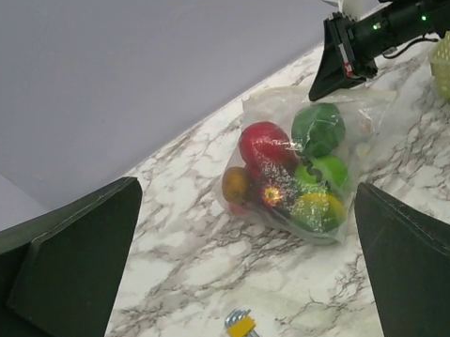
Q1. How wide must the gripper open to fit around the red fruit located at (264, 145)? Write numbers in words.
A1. Seven centimetres.

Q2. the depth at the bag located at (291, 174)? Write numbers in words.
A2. Fifty-one centimetres.

